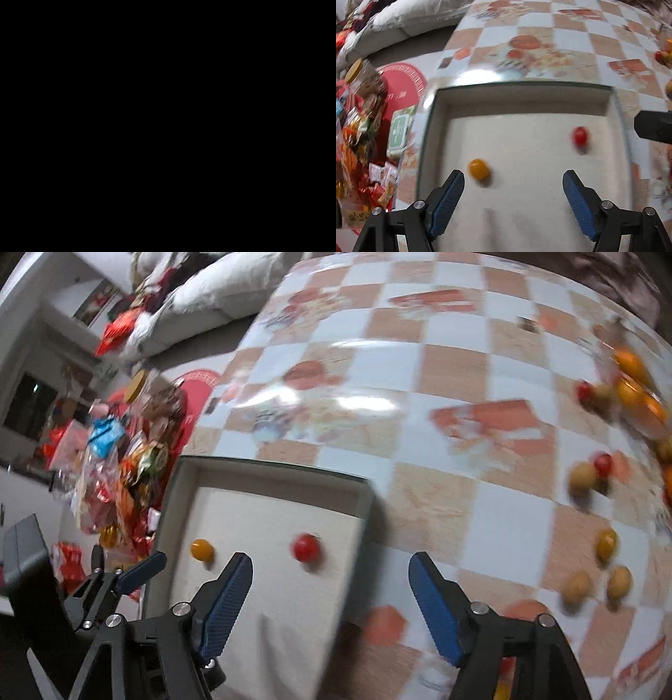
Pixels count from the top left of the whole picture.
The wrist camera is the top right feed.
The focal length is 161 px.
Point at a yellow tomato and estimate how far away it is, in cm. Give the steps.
Pixel: (479, 169)
Edges: (470, 176), (488, 165)
Size in the image = √((488 - 470)² + (176 - 165)²) = 21 px
True size ≈ 2.1 cm
Depth = focal length × true size / size in the image = 161 × 2.1 / 21 = 16.1 cm
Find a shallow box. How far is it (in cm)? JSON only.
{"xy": [613, 113], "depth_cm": 15.5}
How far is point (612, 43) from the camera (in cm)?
22.5
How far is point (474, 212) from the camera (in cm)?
14.8
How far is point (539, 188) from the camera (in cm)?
15.3
